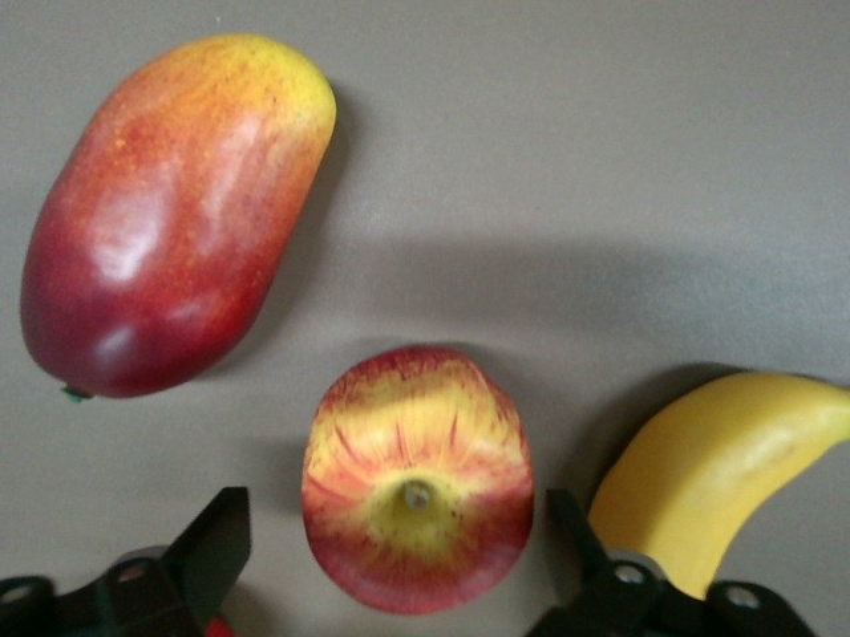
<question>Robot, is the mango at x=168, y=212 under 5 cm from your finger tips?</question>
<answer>No</answer>
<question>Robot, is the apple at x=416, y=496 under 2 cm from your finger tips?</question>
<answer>No</answer>
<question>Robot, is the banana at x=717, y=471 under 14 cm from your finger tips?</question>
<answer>Yes</answer>
